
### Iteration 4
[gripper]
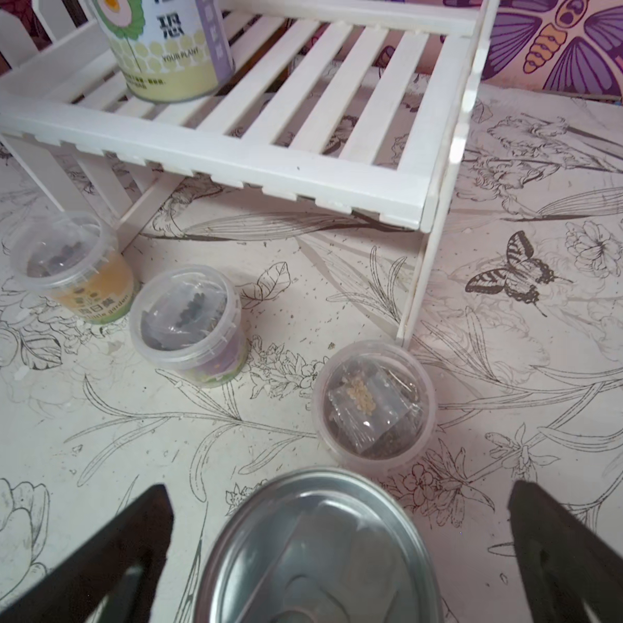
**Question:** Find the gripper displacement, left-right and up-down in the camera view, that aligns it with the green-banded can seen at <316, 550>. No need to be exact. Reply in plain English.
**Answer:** 1 cm left and 3 cm down, roughly.


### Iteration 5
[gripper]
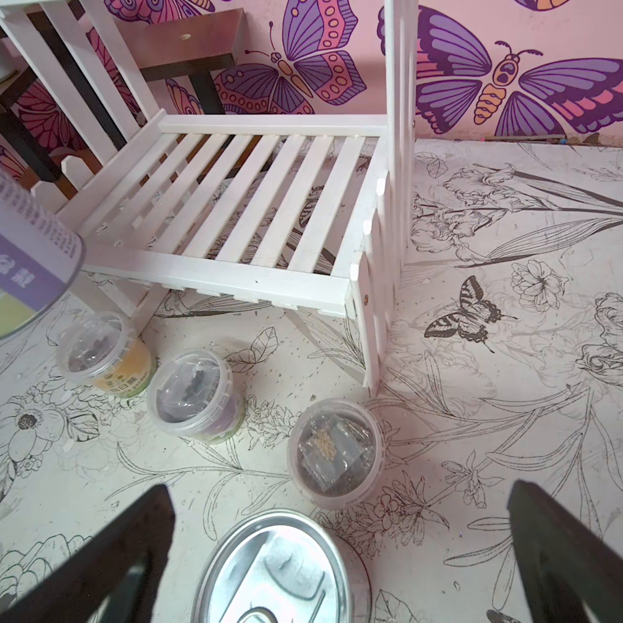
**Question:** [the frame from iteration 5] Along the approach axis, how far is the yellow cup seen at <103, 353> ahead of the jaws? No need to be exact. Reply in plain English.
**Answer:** Approx. 22 cm.

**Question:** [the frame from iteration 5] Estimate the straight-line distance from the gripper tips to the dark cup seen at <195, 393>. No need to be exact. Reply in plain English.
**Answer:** The gap is 23 cm.

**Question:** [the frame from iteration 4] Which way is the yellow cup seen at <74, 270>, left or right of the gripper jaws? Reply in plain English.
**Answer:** Left, as far as I can tell.

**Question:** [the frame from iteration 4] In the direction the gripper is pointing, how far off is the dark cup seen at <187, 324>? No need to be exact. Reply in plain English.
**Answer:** Approximately 14 cm.

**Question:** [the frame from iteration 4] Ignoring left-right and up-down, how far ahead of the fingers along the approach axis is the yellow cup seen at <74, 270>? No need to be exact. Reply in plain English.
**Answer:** About 17 cm, forward only.

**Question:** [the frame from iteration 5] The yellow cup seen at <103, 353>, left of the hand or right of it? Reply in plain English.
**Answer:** I'm going with left.

